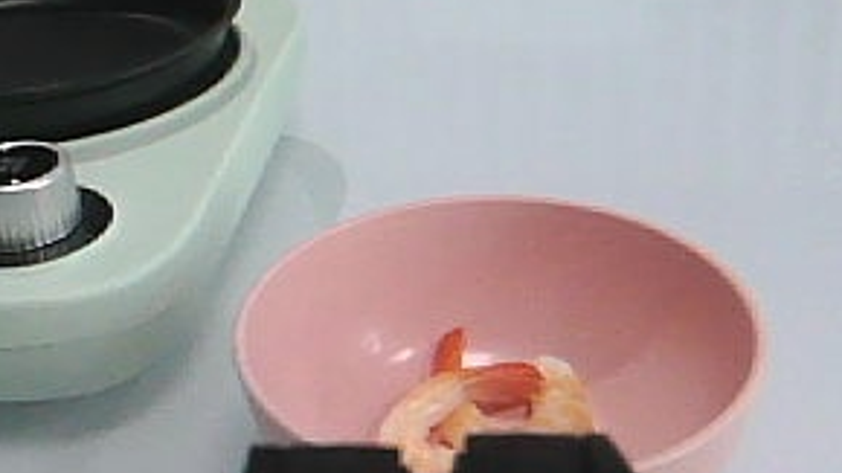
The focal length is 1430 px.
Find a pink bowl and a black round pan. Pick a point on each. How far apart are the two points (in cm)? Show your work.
Pink bowl: at (596, 288), depth ≈ 40.7 cm
Black round pan: at (21, 36), depth ≈ 55.3 cm
Offset in the image plane ≈ 21.9 cm
Depth offset = 55.3 − 40.7 = 14.6 cm
Total distance = √(offset in the image plane² + depth offset²) = √(21.9² + 14.6²) = 26.3 cm
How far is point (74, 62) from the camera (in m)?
0.528
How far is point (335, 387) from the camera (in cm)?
38.6
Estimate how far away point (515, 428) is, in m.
0.390
